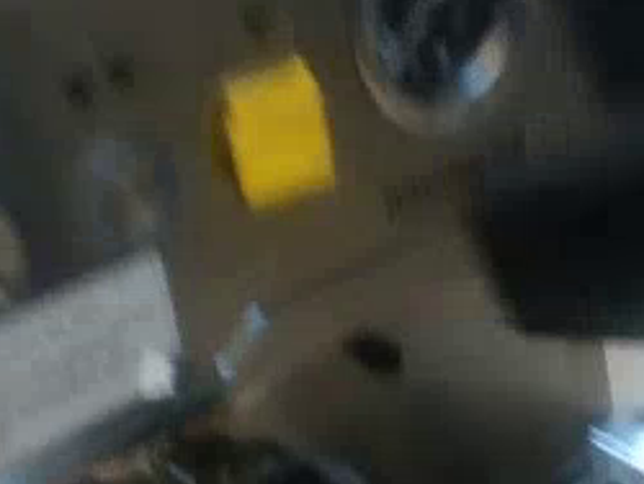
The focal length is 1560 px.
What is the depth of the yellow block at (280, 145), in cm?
26.9
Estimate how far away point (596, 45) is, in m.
0.247
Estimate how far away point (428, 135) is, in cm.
30.5
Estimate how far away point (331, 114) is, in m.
0.284
